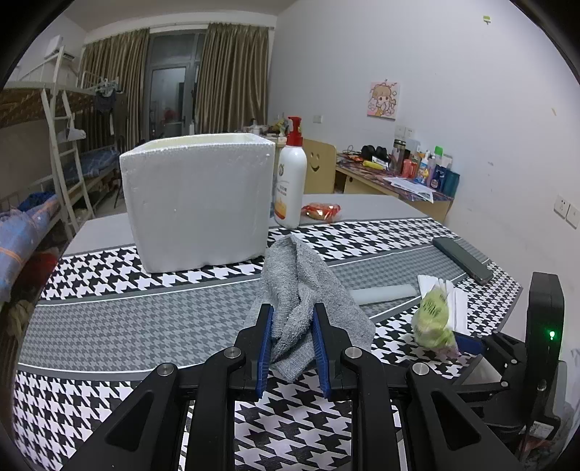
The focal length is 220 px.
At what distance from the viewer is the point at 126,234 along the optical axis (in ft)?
1.079

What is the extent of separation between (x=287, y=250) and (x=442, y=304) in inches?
5.52

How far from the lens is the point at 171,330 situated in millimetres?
194

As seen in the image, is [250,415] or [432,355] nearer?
[250,415]

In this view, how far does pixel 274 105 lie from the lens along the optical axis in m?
2.926

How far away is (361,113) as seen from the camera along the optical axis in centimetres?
151.3

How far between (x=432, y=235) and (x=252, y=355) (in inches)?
21.36

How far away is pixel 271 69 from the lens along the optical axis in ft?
9.122

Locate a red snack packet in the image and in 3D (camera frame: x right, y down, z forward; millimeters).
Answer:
[321,211], at (59, -82, 442)

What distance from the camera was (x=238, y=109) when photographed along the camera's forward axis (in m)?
3.036

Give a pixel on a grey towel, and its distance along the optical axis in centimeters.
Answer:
[301,290], 12.6 centimeters

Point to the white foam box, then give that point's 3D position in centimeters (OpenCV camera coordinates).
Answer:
[198,201], at (-10.4, -5.6, 22.9)

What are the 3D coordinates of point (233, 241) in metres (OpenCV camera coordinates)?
(-0.074, -0.013, 0.277)

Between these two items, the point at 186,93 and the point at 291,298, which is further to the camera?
the point at 186,93

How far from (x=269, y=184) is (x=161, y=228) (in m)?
0.138

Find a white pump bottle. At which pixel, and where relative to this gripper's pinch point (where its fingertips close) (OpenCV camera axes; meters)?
(290, 181), offset (-0.002, -0.151, 0.226)

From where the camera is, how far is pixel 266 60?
268.7cm

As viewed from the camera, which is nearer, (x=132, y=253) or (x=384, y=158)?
(x=132, y=253)

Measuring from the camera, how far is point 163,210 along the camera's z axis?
0.217 metres

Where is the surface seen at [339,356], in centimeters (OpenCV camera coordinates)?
(1.9, 4.0, 7.8)

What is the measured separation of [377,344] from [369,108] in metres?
1.793
